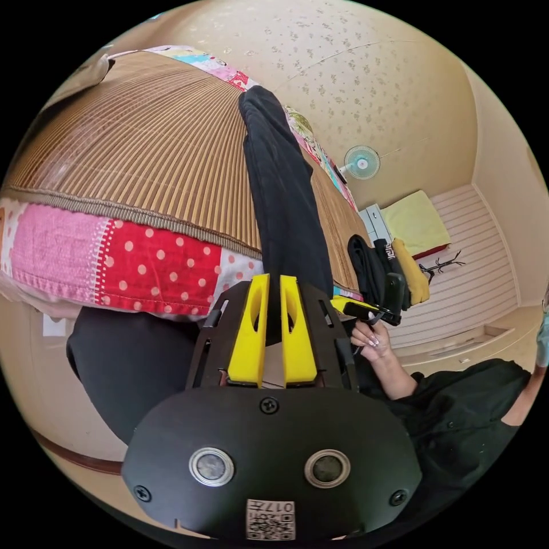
How much further away from here is pixel (364, 213) than pixel (377, 182) in centimetres? Number only.
64.9
Please identify which of pixel (375, 299) and pixel (253, 192) is nearest the camera.
pixel (253, 192)
quick q: pixel (159, 225) under 7 cm from the cam?
no
How do pixel (363, 146) and pixel (232, 202) compare, which is closer to the camera?
pixel (232, 202)
Estimate the distance that separates pixel (253, 192) and pixel (159, 225). [centimetres] Number only.
23.4
Between pixel (375, 299) and pixel (363, 146), what's the distance in centimetres? Number only.
202.4
